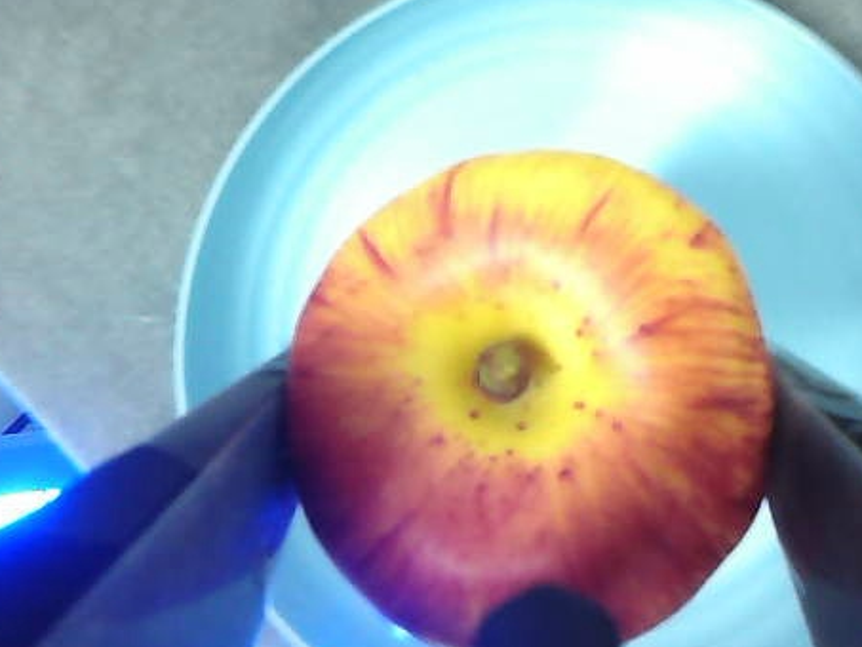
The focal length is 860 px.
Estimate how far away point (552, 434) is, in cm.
10.7
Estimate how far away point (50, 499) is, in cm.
8.4
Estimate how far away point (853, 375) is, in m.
0.24
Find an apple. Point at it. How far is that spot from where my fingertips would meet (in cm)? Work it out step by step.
Where the fingertips would meet: pixel (533, 366), depth: about 13.4 cm
Apple: pixel (529, 396), depth: about 10.9 cm
Forward = object depth - fingertip depth = 10.9 - 13.4 = -2.5 cm
Right of the fingertips: about 0.0 cm
Down from the fingertips: about -0.1 cm
Distance = sqrt(forward^2 + right^2 + down^2) = sqrt((-2.5)^2 + 0.0^2 + (-0.1)^2) = 2.5 cm
